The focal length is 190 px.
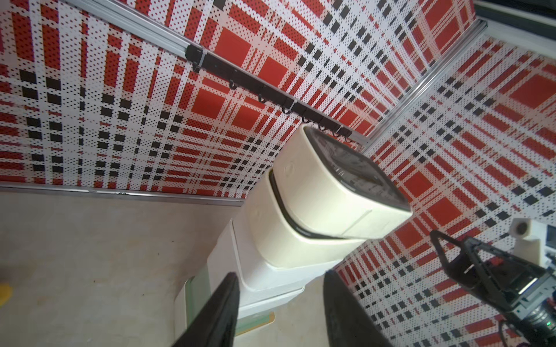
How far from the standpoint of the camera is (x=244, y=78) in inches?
17.99

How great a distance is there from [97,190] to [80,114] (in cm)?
23.3

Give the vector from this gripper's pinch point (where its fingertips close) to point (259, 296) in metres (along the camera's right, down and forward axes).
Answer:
(-0.034, 0.136, 0.215)

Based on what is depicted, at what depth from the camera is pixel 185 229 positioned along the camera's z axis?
24.25 inches

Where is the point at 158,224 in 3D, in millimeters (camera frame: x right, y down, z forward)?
(-364, 148, 582)

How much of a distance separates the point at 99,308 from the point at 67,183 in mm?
338

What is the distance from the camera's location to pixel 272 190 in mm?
245

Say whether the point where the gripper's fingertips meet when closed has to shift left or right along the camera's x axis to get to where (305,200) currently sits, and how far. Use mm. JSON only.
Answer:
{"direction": "right", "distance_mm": 26}

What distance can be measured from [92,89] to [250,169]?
48.8 cm

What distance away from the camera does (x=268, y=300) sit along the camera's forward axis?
341mm

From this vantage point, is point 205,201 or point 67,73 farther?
point 205,201

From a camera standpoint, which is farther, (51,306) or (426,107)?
(426,107)

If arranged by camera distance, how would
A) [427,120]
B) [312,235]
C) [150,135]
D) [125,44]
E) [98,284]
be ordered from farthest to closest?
[427,120]
[150,135]
[98,284]
[125,44]
[312,235]

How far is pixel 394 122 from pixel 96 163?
1.024 m

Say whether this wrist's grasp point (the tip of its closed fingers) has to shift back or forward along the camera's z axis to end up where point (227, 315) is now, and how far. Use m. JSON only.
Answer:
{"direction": "back", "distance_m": 0.020}

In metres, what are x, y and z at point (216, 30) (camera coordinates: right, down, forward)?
(-0.133, -0.272, 0.401)

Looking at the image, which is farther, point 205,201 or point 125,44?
point 205,201

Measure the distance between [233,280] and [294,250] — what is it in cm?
15.0

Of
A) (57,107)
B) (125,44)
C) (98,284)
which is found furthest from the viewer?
(98,284)

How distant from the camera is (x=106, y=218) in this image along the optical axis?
51.8cm

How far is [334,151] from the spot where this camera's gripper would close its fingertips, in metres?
0.171

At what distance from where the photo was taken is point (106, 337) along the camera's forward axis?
0.385 meters

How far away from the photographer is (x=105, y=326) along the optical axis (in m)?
0.394

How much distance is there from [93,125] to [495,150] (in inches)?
42.61

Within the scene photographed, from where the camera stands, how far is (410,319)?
0.680 meters

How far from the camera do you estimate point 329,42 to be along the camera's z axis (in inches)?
19.91

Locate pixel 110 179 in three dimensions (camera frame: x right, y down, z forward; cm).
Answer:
(-50.3, 2.1, 57.5)
